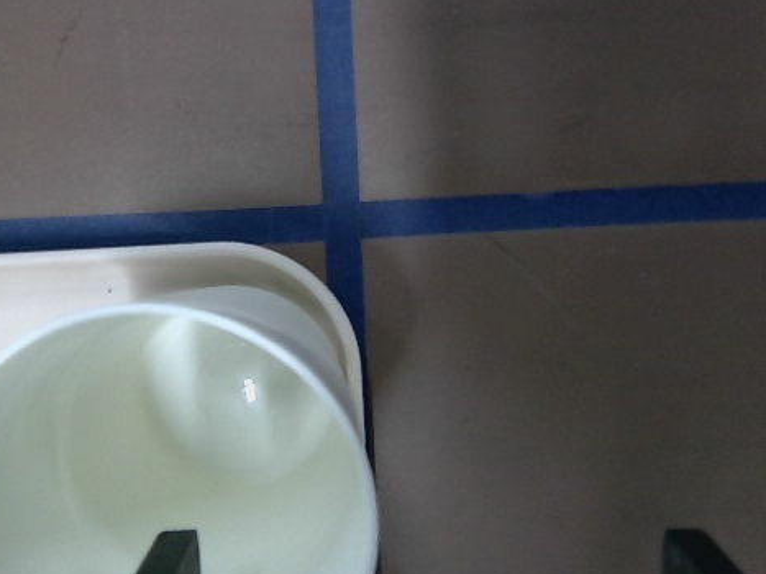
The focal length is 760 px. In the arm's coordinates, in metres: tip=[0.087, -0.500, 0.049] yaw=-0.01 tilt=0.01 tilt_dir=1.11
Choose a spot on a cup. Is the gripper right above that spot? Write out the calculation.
Cup: at (187, 409)
Spot straight below the gripper: (424, 457)
Gap right in the picture ≈ -0.066 m
Gap up in the picture ≈ 0.015 m
Picture right, in the arm's axes = (cos(yaw), sin(yaw)) = (cos(-0.01), sin(-0.01)) = (1.000, -0.010)
Picture up, in the arm's axes = (-sin(yaw), cos(yaw)) = (0.010, 1.000)
Move = gap right · picture right + gap up · picture up = -0.066 · (1.000, -0.010) + 0.015 · (0.010, 1.000) = (-0.066, 0.016) m
Goal = tip + move = (0.087, -0.500) + (-0.066, 0.016) = (0.021, -0.484) m
Distance to move = √((-0.066)² + 0.016²) = 0.068 m
Lined up (within 0.02 m)? 0.068 ≥ 0.02, so no
